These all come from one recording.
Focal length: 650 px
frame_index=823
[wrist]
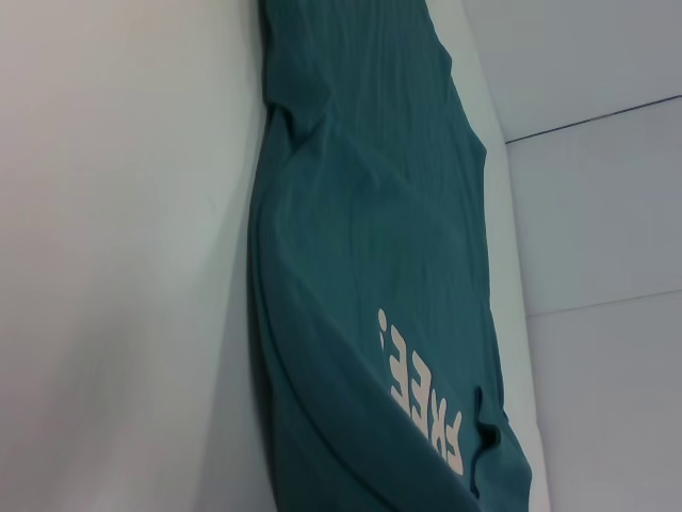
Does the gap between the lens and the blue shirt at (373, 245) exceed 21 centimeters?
yes

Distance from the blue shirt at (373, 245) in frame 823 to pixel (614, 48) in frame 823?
91.7 centimeters

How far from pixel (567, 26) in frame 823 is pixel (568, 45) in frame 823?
3.8 centimeters

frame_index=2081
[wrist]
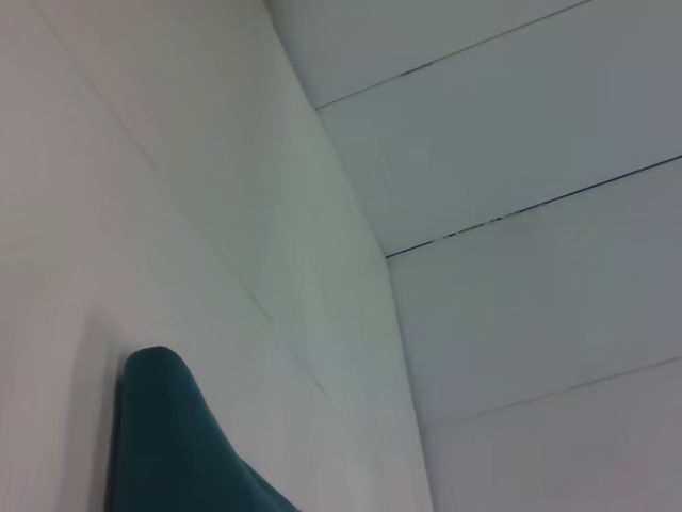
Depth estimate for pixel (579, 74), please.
107.0 centimeters

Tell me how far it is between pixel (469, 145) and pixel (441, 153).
4.9 centimeters

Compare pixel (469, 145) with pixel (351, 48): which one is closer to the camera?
pixel (351, 48)

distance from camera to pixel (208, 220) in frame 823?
23.1 centimeters

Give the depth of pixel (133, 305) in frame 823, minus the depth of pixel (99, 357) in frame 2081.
-11.1 centimeters

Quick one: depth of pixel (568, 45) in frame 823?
110.7 centimeters

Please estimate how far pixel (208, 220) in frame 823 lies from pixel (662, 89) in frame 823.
116.1 centimeters

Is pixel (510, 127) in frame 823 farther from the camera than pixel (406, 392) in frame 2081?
yes

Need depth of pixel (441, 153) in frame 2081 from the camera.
115.6 centimeters

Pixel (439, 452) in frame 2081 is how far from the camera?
105.3 centimeters

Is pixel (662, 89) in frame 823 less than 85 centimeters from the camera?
no

